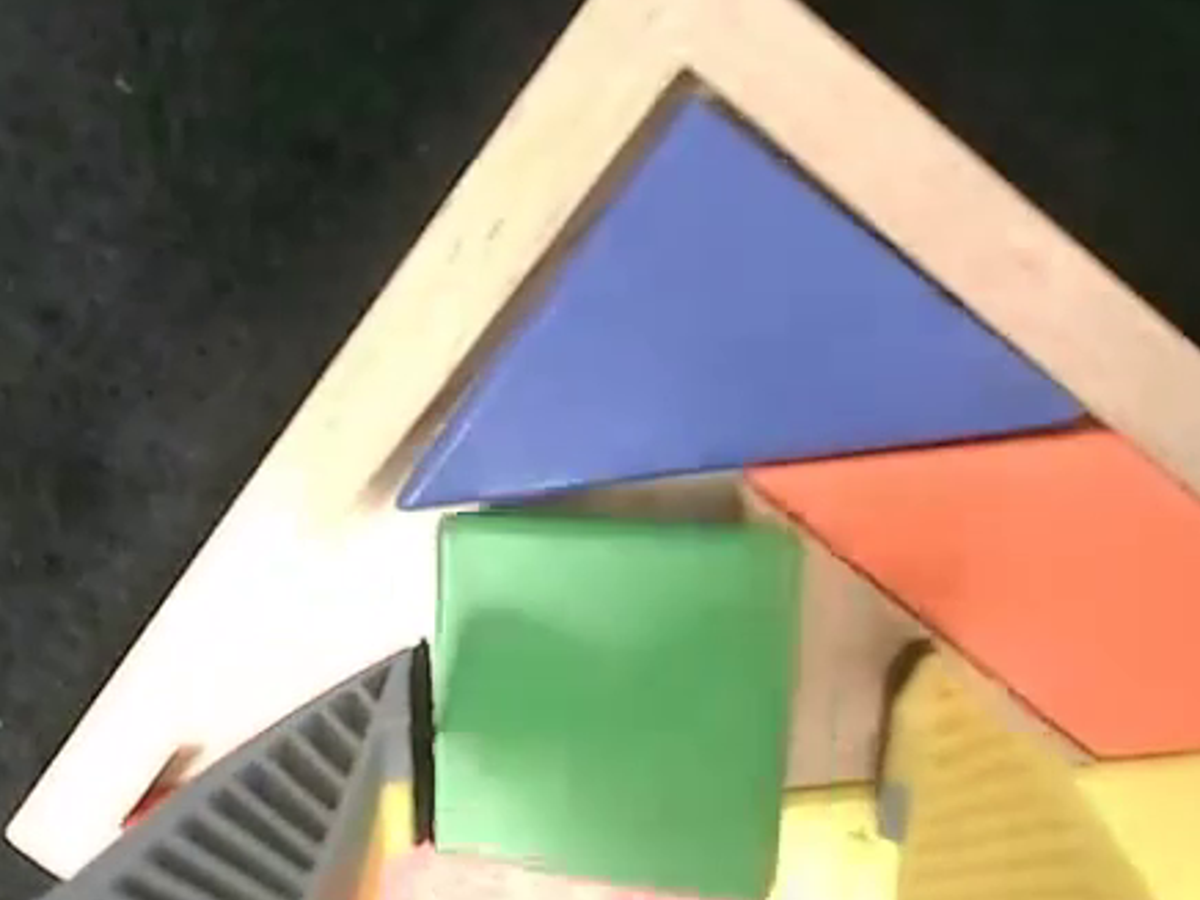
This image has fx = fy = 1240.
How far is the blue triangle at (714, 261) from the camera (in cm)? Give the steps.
True span ≈ 3.9 cm
Edge pixels: (693, 100), (741, 465)
Span in the image = √((741 − 693)² + (465 − 100)²) = 368 px
Distance from the camera = focal length × true span ÷ span in the image = 1240 × 3.9 ÷ 368 = 13.1 cm
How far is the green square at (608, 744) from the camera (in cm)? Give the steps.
True span ≈ 4.1 cm
Edge pixels: (601, 879), (621, 522)
Span in the image = √((621 − 601)² + (879 − 522)²) = 358 px
Distance from the camera = focal length × true span ÷ span in the image = 1240 × 4.1 ÷ 358 = 14.2 cm
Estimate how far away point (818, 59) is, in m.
0.12
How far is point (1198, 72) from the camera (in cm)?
12.8
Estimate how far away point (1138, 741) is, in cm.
14.4
